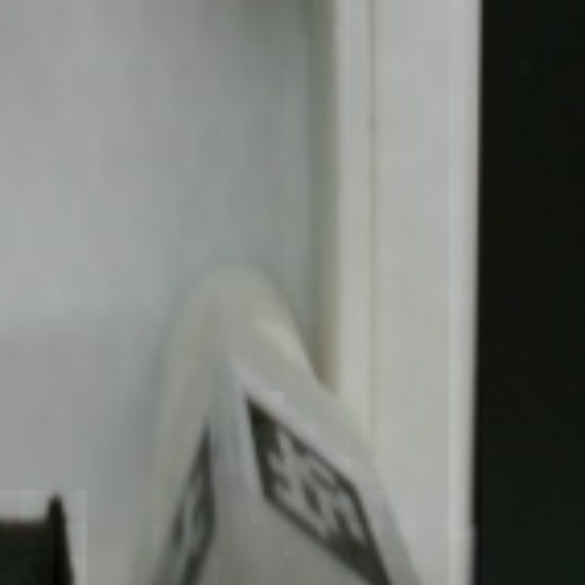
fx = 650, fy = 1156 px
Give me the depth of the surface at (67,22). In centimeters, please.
13.3 centimeters
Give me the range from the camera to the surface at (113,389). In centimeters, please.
14.6 centimeters
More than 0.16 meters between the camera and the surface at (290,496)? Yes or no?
No
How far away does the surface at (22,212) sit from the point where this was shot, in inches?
5.4 inches
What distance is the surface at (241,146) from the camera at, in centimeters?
14.2 centimeters
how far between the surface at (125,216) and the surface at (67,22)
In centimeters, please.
2.6 centimeters
